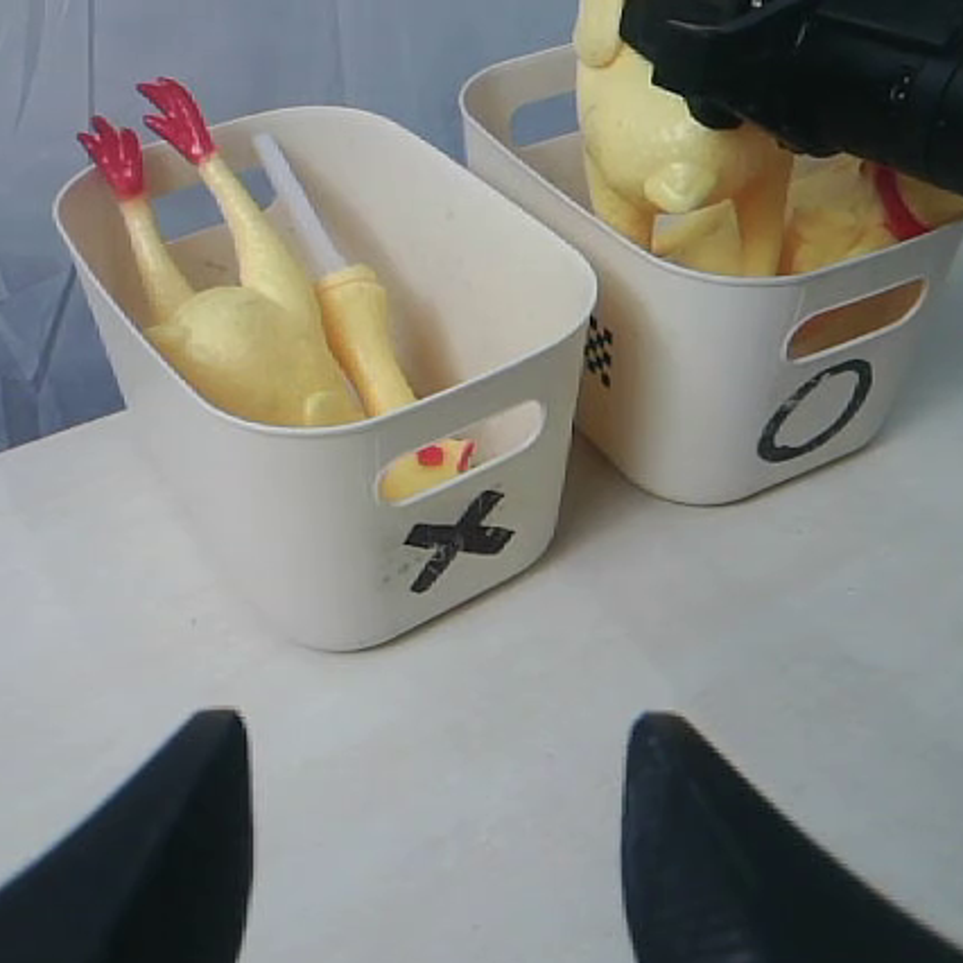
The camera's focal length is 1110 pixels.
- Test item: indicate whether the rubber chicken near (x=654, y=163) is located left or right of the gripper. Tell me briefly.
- right
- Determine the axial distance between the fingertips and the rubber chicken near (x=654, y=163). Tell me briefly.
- About 14.9 inches along the axis.
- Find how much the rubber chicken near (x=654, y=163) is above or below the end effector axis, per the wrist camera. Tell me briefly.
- Offset is 1.5 inches up.
